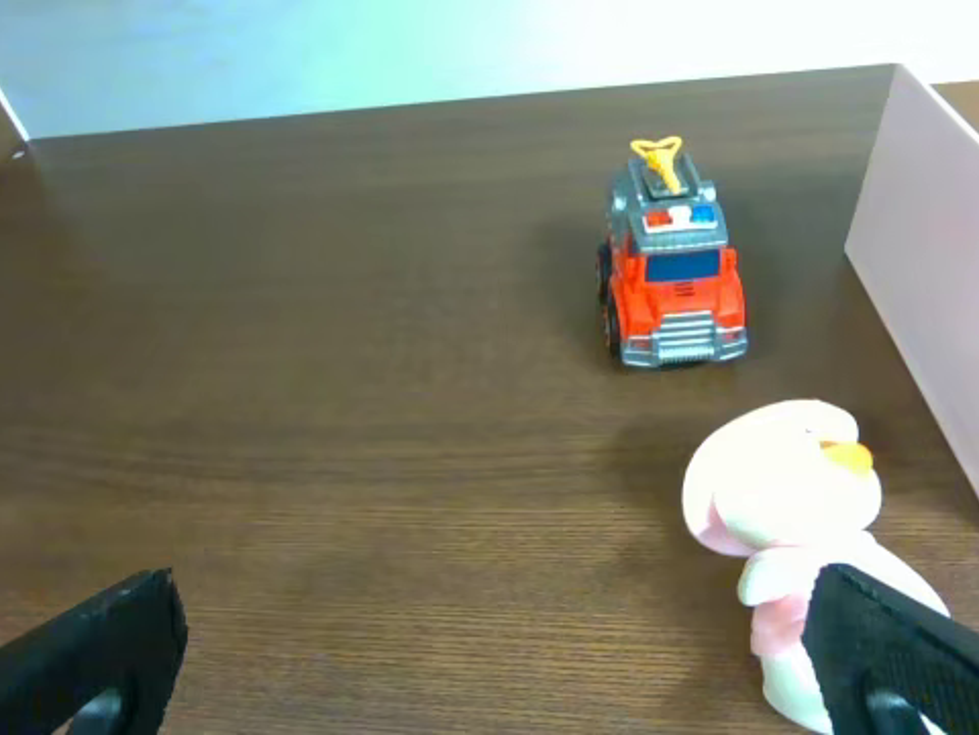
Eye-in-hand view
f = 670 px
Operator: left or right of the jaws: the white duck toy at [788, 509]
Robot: right
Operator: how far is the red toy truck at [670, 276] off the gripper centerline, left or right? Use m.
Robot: right 0.074 meters
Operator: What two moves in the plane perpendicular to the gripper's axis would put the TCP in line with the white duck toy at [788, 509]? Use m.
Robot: right 0.092 meters / down 0.061 meters
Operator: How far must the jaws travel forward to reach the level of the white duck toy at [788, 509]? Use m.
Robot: 0.099 meters
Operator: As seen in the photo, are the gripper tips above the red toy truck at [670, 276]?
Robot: no
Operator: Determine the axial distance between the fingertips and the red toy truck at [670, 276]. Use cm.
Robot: 20.7 centimeters
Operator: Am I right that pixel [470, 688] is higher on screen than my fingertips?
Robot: no
